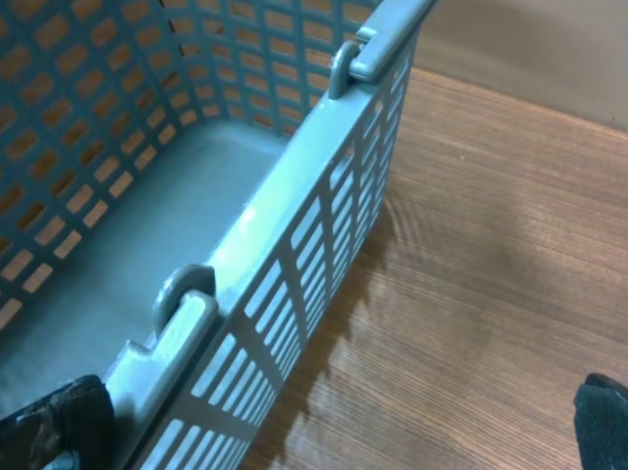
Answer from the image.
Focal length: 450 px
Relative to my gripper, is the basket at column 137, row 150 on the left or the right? Left, that's it.
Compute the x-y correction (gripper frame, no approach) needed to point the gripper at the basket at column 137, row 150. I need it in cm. You'd move 20.5cm left and 4.0cm down.
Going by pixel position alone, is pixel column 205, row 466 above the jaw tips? No.
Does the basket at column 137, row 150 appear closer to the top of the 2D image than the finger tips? Yes.
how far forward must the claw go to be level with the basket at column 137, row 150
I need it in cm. Roughly 36.0cm.
